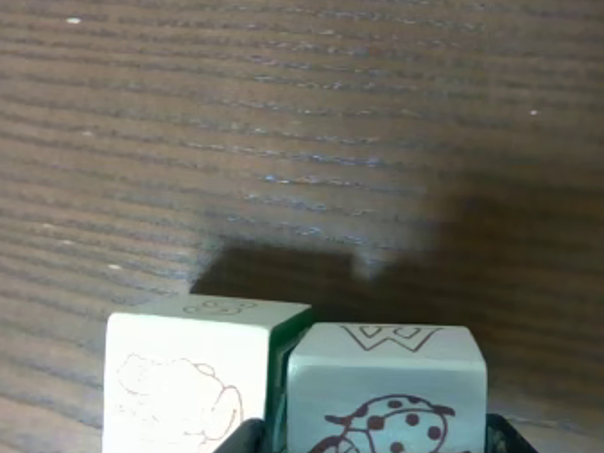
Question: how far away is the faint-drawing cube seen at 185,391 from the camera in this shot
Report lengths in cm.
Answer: About 10.0 centimeters

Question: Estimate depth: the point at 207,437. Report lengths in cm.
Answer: About 9.9 centimeters

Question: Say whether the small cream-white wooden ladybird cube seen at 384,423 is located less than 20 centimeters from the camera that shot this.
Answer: Yes

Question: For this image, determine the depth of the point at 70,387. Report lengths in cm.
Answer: About 14.4 centimeters

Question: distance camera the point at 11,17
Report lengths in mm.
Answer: About 149 millimeters

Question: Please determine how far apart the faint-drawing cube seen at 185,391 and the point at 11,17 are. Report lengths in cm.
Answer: About 10.5 centimeters

